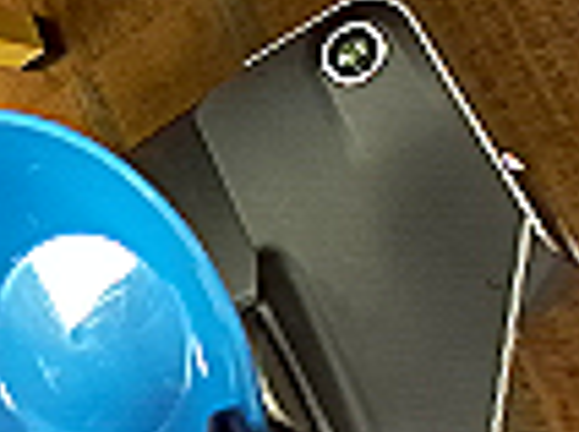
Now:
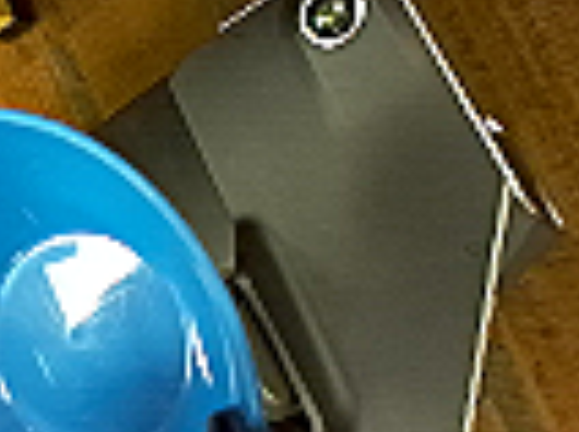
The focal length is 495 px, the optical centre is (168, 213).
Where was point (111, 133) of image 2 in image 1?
[138, 158]
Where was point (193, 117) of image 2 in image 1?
[215, 145]
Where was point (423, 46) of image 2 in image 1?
[443, 85]
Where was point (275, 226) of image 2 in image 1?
[296, 255]
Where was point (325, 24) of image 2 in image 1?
[346, 62]
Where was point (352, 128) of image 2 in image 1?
[373, 162]
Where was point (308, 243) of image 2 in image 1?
[329, 273]
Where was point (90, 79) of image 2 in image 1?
[116, 108]
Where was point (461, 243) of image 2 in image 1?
[482, 277]
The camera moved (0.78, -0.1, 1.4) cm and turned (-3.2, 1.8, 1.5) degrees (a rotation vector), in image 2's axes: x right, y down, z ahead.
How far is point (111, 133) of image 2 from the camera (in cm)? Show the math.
Same point in image 1: (138, 158)
Lens distortion: small
Corrected for the turn = (138, 158) rotated by (3.2, -1.8, -1.5) degrees = (120, 131)
Disparity in x = 120 - 111 = 9 px, too small to triangulate
Depth by eye ~ 59.6 cm
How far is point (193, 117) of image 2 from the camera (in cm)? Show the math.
Same point in image 1: (215, 145)
Lens distortion: small
Corrected for the turn = (215, 145) rotated by (3.2, -1.8, -1.5) degrees = (198, 116)
Disparity in x = 198 - 193 = 5 px, too small to triangulate
Depth by eye ~ 51.0 cm
